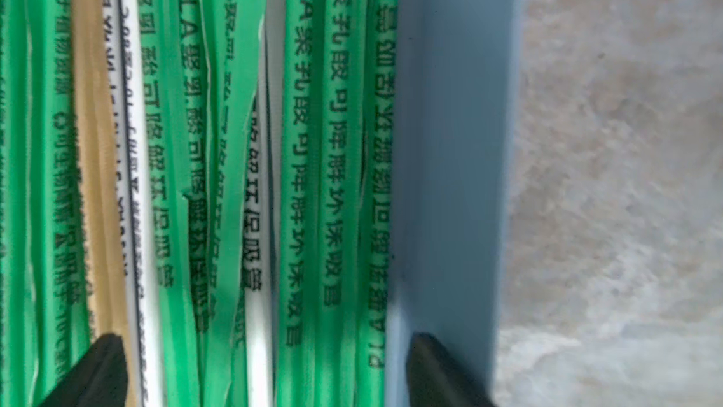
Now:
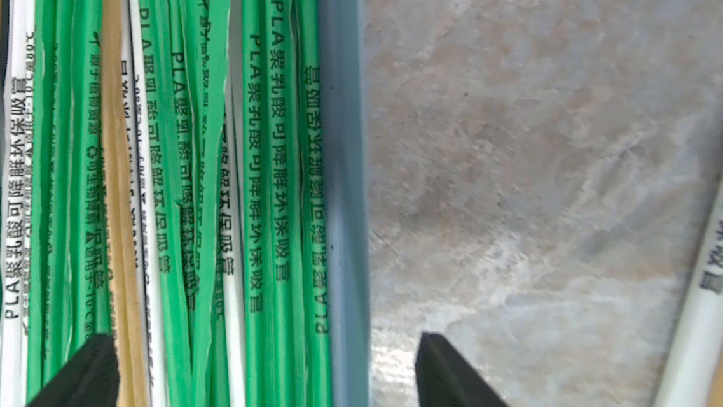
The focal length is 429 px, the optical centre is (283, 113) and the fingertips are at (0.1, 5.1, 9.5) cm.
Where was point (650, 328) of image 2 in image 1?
out of view
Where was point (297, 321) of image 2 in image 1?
[346, 354]
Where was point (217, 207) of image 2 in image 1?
[242, 202]
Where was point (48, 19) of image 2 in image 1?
out of view
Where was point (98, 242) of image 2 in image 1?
[71, 245]
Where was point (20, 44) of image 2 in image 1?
out of view
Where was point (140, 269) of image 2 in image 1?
[130, 278]
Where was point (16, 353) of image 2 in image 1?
out of view
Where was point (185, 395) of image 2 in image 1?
out of view
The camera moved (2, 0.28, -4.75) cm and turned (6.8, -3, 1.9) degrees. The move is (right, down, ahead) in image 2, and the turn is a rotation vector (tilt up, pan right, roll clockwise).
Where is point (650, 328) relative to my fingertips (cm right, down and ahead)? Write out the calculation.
In image 1: out of view, so can't triangulate
Depth ≈ 14.1 cm
Right of the camera ≈ 12.1 cm
Down from the camera ≈ 6.6 cm
From the fingertips = (right, down, depth) - fingertips = (12.1, 6.6, 14.1) - (0.1, 5.1, 9.5) = (12.0, 1.5, 4.6) cm
Between the fingers? no
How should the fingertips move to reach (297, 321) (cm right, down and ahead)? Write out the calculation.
In image 1: (346, 354)
Lens distortion: small
With the camera's turn undone = (346, 354) rotated by (-6.8, 3, -1.9) degrees = (385, 426)
Disparity in y = 426 - 321 = 105 px
Pixels from centre = 426 - 113 = 313 px
Depth = (focal length * move down - pixels from centre * move ahead) / disparity = (429 * 0.28 - 313 * (-4.75)) / 105 = (120.12 - (-1486.75)) / 105 = 1606.87 / 105 = 15.3 cm
Right of the camera ≈ 0.5 cm
Down from the camera ≈ 6.9 cm
From the fingertips = (right, down, depth) - fingertips = (0.5, 6.9, 15.3) - (0.1, 5.1, 9.5) = (0.4, 1.8, 5.8) cm
Between the fingers? no
